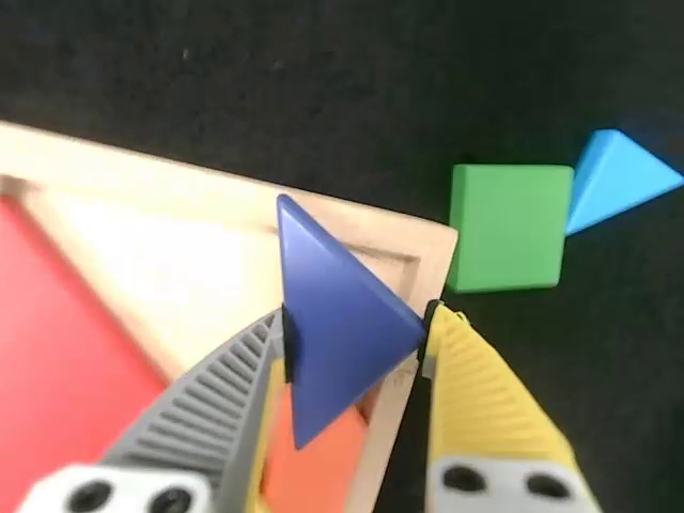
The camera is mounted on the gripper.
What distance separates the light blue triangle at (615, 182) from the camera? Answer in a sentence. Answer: The depth of the light blue triangle at (615, 182) is 14.9 centimeters.
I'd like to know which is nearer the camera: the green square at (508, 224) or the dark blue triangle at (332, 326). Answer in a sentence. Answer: Looking at the green square at (508, 224) and the dark blue triangle at (332, 326), the camera sits closer to the dark blue triangle.
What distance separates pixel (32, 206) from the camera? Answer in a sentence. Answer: Pixel (32, 206) appears at a camera distance of 11.1 centimeters.
